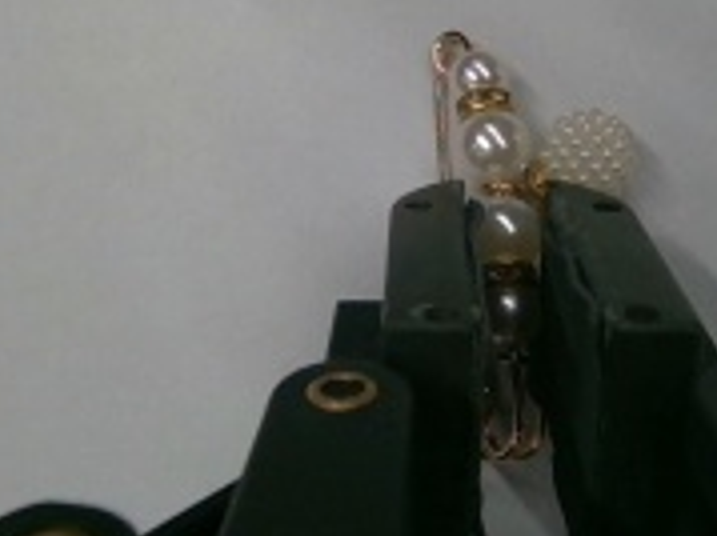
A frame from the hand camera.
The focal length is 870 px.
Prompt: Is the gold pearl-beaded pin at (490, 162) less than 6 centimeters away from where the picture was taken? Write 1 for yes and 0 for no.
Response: 0

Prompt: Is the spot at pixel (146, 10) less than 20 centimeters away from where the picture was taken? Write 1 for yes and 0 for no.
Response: 1

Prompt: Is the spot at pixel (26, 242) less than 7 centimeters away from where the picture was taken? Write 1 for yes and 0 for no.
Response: 0

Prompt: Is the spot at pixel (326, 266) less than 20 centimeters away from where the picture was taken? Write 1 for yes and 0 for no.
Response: 1

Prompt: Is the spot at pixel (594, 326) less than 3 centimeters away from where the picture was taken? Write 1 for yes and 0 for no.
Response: 0

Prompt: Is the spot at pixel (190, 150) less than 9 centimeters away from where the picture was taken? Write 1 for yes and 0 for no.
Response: 0

